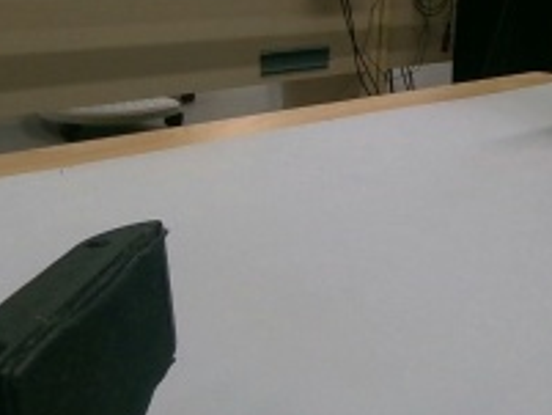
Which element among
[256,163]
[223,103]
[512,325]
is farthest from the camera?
[223,103]

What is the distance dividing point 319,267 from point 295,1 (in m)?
1.373

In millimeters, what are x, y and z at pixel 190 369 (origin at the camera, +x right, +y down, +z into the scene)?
(-32, 64, 244)

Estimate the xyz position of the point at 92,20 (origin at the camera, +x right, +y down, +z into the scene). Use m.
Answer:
(-0.392, -0.408, 1.383)

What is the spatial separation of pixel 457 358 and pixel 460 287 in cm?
5.3

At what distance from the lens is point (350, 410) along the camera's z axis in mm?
220

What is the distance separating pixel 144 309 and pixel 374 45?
171.9 cm

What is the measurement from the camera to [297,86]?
6.110 feet

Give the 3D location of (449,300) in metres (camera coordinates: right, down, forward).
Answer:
(0.083, 0.045, 0.277)

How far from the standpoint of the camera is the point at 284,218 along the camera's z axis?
35.5 cm

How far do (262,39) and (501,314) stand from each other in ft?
4.576

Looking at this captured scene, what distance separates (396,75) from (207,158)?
144.6cm

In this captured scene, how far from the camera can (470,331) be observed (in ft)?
0.840

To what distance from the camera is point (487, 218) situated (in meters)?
0.349

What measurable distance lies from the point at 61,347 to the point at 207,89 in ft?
5.042

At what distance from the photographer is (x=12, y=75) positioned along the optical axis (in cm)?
136.9

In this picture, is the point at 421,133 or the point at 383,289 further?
the point at 421,133

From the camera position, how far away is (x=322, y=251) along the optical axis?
0.320 meters

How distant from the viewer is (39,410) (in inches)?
2.63

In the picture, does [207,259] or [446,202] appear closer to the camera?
[207,259]

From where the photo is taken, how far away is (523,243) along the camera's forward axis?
1.054 feet

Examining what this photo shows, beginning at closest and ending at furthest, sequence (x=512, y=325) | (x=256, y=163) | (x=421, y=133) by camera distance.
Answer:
(x=512, y=325) → (x=256, y=163) → (x=421, y=133)

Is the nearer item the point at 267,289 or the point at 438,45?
the point at 267,289
